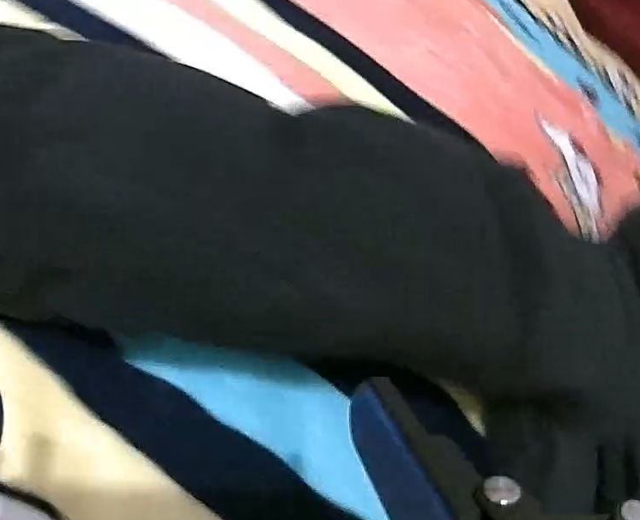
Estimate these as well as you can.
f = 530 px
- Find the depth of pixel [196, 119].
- That's 21.7 centimetres.
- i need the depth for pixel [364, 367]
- Estimated at 24.7 centimetres.
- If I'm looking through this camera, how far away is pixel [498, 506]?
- Maybe 7.6 centimetres.
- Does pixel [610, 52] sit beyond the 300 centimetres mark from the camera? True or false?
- False.
